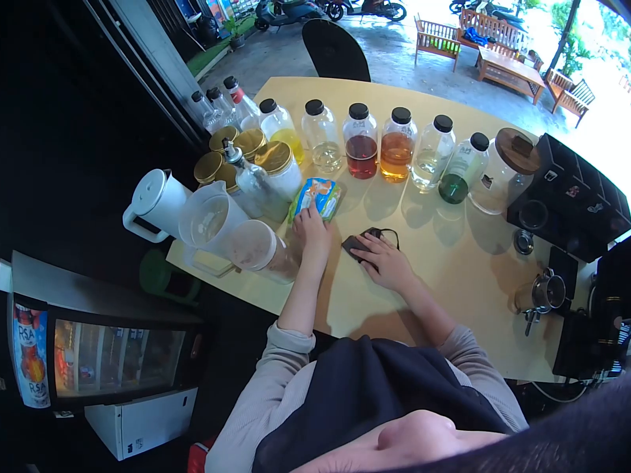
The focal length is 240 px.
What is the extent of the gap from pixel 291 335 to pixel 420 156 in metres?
0.506

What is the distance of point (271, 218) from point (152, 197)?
12.61 inches

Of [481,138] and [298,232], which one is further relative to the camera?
[298,232]

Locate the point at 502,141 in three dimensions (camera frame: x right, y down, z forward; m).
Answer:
(0.405, -0.213, 0.382)

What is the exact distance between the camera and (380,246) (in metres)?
0.538

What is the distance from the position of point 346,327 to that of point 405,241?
251mm

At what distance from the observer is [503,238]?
1.691ft

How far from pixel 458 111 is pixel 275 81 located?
0.788 m

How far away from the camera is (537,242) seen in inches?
18.94

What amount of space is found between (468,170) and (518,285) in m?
0.338

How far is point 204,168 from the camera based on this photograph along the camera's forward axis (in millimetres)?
548

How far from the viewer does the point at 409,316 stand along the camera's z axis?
19.76 inches

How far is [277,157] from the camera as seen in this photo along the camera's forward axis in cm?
51.6

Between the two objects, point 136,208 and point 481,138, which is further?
point 136,208

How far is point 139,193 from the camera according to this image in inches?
19.41

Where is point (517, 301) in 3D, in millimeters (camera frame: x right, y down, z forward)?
(521, 165, 447)

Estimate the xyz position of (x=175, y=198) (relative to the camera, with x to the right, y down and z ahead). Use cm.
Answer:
(-34.8, -9.6, 52.7)

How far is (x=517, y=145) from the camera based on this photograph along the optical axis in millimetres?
361

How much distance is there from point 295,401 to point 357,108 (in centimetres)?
51.8

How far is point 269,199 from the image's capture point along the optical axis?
0.624 m

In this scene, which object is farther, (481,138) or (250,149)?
(250,149)
